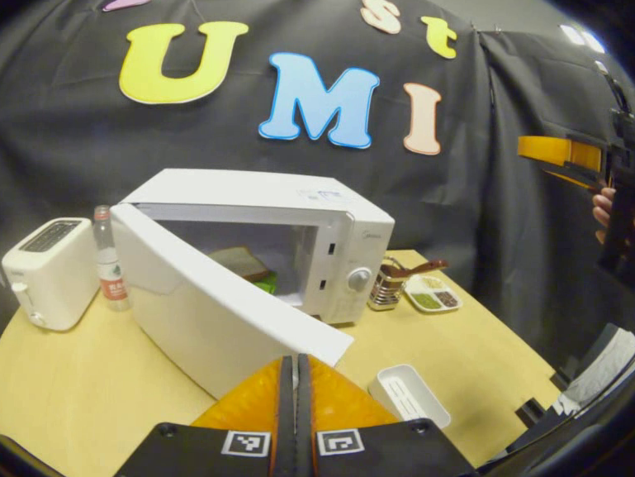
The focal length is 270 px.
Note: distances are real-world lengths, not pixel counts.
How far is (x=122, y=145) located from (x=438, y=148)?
1050 mm

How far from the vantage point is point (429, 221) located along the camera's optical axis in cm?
95.6

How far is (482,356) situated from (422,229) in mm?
604

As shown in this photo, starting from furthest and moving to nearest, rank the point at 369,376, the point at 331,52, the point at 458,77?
the point at 458,77, the point at 331,52, the point at 369,376

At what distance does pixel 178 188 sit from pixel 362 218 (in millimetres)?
315

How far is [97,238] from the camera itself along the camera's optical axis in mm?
356

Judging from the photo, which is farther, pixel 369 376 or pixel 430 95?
pixel 430 95

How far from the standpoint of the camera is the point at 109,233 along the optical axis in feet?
1.222

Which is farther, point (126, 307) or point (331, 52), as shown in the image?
point (331, 52)

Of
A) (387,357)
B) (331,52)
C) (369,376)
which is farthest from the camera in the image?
(331,52)

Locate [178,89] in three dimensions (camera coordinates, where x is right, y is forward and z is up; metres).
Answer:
(-0.351, 0.518, 0.448)

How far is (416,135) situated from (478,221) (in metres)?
0.509

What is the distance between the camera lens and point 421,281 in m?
0.708

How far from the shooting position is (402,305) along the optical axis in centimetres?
61.8

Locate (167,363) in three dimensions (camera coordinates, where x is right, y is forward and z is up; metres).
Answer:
(-0.245, 0.342, -0.238)

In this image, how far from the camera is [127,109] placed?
0.477 meters

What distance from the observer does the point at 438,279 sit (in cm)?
72.5

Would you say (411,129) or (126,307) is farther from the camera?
(411,129)

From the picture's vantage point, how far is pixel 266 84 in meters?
0.613

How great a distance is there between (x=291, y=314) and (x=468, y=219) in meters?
1.064

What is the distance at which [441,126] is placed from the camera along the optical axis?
856 mm

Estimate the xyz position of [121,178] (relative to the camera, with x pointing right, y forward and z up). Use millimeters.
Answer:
(-519, 549, 188)

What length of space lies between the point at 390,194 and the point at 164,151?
28.89 inches
